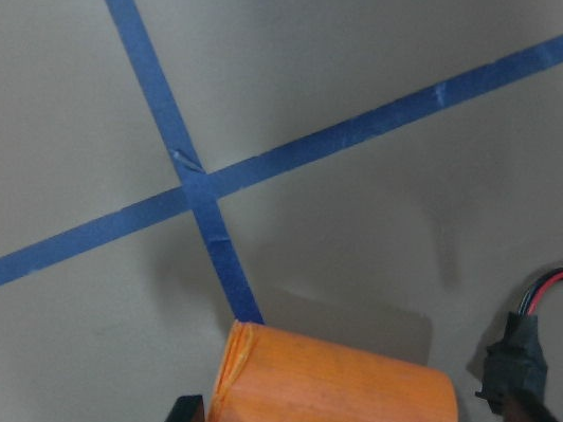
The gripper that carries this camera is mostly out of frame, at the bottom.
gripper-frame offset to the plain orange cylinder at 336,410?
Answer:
left by 0.2 in, down by 0.1 in, back by 0.0 in
